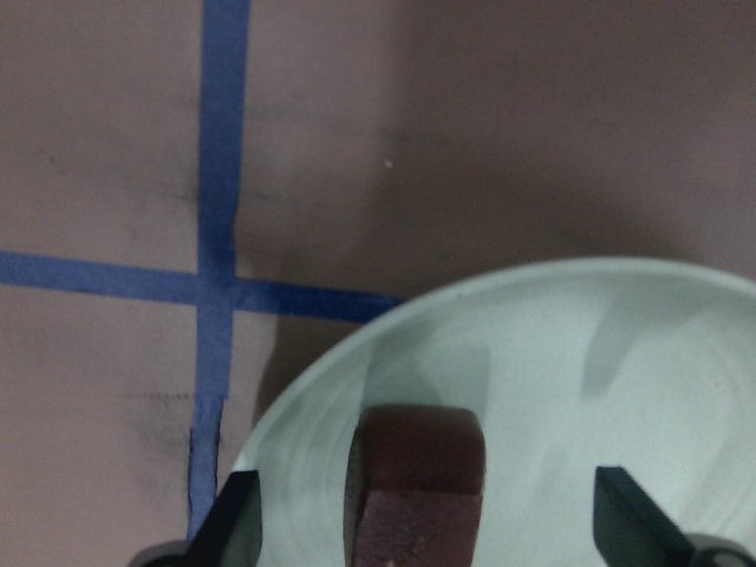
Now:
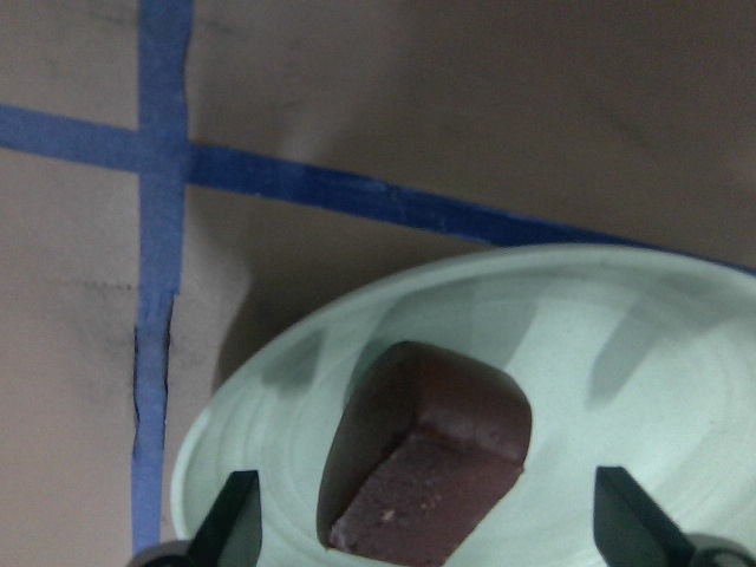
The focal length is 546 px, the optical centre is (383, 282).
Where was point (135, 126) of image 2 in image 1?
[195, 271]
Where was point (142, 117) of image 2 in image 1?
[200, 263]
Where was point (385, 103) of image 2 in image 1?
[389, 239]
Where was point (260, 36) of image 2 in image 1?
[290, 199]
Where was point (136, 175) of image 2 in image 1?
[195, 307]
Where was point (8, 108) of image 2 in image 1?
[97, 264]
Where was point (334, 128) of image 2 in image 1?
[350, 260]
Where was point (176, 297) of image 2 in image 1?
[225, 401]
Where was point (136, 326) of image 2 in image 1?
[191, 428]
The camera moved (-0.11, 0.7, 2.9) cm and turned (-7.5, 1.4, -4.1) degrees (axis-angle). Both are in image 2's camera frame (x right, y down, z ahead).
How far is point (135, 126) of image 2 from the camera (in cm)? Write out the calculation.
Match in image 1: (195, 271)
Lens distortion: small
Corrected for the turn = (195, 271) rotated by (7.5, -1.4, 4.1) degrees = (181, 184)
Shift in y = 184 - 126 = 58 px
Pixels from centre = 184 - 282 = -98 px
Depth = (focal length × move down - pixels from centre × move ahead) / shift = (546 × 0.7 - (-98) × 2.9) / 58 = (382.2 - (-284.2)) / 58 = 666.4 / 58 = 11.5 cm
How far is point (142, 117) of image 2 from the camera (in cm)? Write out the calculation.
Match in image 1: (200, 263)
Lens distortion: small
Corrected for the turn = (200, 263) rotated by (7.5, -1.4, 4.1) degrees = (187, 176)
Shift in y = 176 - 117 = 59 px
Pixels from centre = 176 - 282 = -106 px
Depth = (focal length × move down - pixels from centre × move ahead) / shift = (546 × 0.7 - (-106) × 2.9) / 59 = (382.2 - (-307.4)) / 59 = 689.6 / 59 = 11.7 cm
